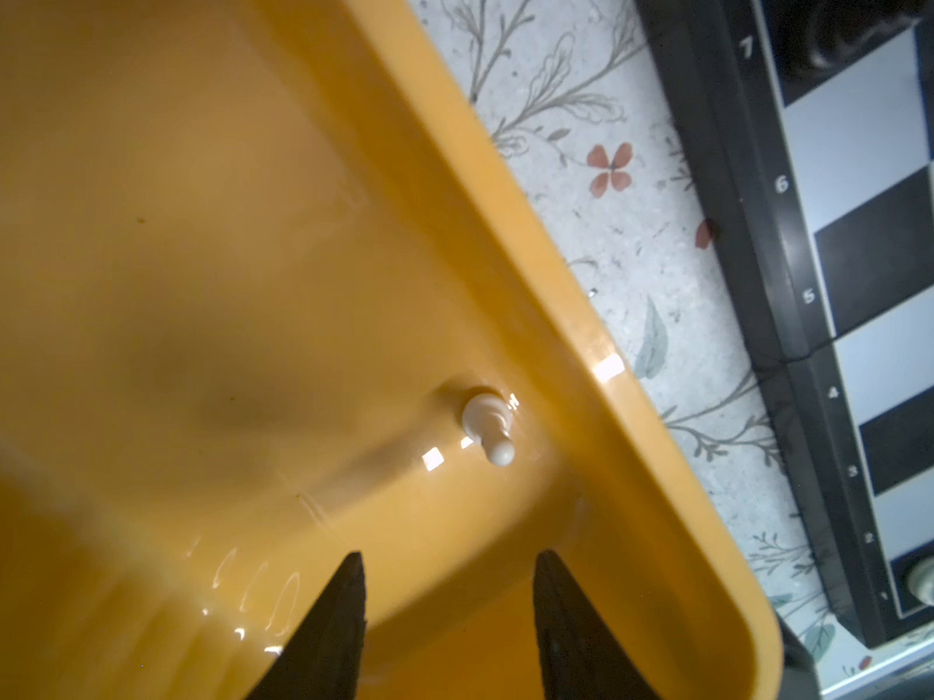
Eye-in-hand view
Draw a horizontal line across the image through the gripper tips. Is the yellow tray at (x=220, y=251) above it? Yes.
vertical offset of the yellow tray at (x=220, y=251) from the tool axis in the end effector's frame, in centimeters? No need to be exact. Shift 6 centimeters up.
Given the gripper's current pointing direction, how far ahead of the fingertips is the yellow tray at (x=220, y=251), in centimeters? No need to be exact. 4 centimeters in the pointing direction.
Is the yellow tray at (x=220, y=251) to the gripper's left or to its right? That's left.
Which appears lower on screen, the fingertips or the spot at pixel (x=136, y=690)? In the camera image, the spot at pixel (x=136, y=690) appears lower than the fingertips.
